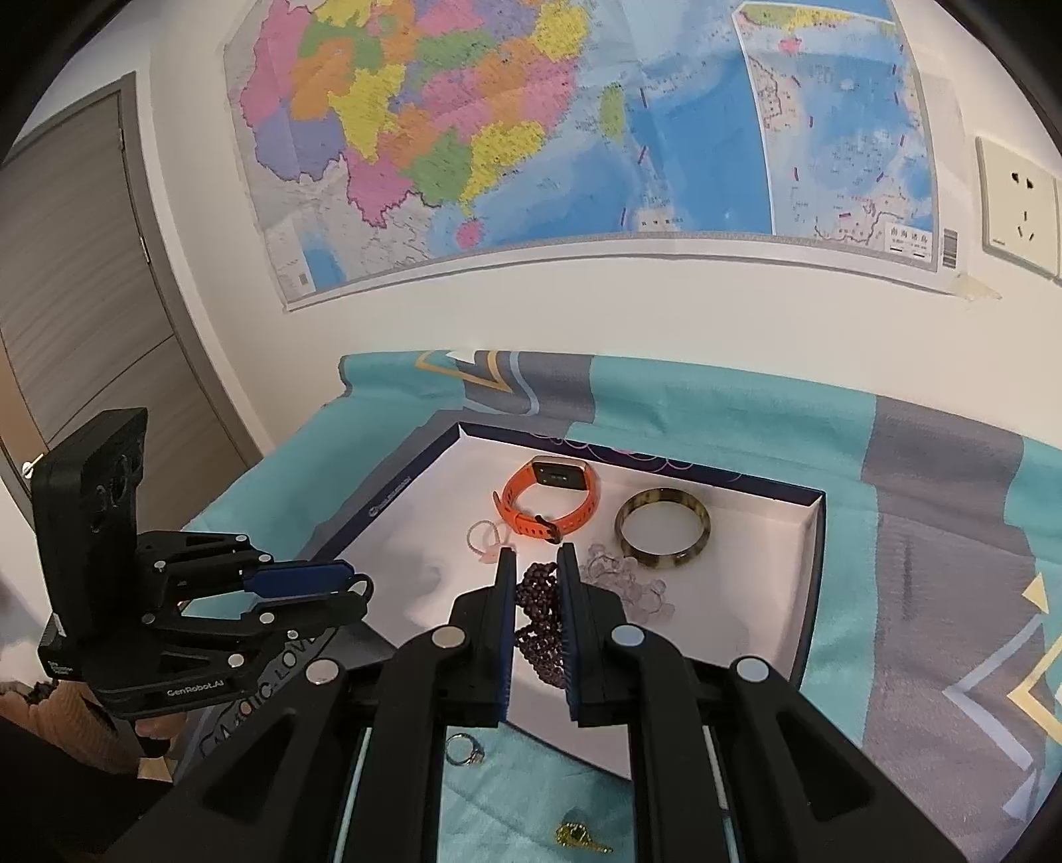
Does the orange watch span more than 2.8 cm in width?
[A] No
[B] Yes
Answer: [B]
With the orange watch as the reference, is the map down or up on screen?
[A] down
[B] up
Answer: [B]
